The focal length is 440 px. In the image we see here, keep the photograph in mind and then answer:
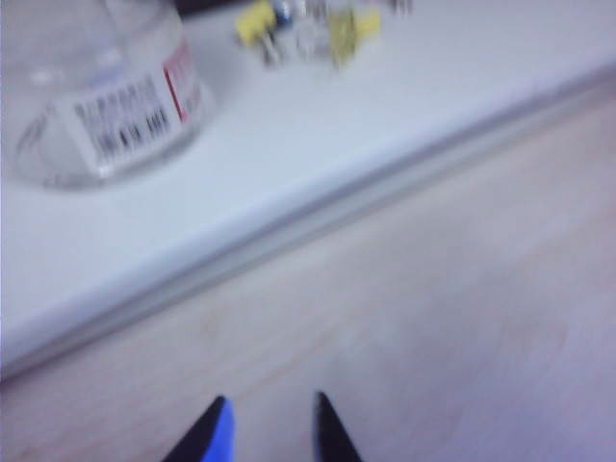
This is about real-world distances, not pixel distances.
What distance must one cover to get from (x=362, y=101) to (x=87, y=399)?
7.60 inches

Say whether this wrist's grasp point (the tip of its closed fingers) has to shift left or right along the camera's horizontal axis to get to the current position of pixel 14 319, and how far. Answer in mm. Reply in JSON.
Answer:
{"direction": "left", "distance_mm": 99}

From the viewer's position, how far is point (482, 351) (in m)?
0.20

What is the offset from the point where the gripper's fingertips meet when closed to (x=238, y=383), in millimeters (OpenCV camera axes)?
(-25, 28, 97)

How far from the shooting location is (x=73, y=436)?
181 mm

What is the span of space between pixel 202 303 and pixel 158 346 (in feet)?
0.09

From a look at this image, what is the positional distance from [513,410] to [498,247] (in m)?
0.09

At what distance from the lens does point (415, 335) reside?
202mm

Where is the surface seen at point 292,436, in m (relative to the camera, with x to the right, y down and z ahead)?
(-0.010, 0.082, 0.176)

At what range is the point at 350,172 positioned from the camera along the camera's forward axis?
0.676 feet

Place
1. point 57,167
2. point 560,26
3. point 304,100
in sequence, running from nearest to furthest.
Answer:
point 57,167
point 304,100
point 560,26

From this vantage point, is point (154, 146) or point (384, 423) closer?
point (384, 423)

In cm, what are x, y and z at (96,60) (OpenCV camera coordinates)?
(-8.3, -6.5, 16.6)

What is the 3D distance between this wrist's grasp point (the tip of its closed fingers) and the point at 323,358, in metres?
0.10

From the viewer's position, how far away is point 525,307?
0.21 meters

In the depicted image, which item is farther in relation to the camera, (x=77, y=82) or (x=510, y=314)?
(x=510, y=314)

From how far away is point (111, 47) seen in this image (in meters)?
0.17

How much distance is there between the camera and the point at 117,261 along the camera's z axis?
172mm

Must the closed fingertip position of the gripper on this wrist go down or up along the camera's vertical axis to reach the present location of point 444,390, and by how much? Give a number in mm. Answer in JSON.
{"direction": "down", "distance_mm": 29}

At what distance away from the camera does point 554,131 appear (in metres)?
0.29

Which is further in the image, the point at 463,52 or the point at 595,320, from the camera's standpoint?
the point at 463,52

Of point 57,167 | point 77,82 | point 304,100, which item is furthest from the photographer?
point 304,100

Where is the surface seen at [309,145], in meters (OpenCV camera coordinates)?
(-0.003, -0.042, 0.211)

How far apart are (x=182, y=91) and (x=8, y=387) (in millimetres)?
155

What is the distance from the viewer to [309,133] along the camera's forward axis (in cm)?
21.7

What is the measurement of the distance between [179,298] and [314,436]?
0.315 ft

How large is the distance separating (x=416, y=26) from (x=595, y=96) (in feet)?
0.44
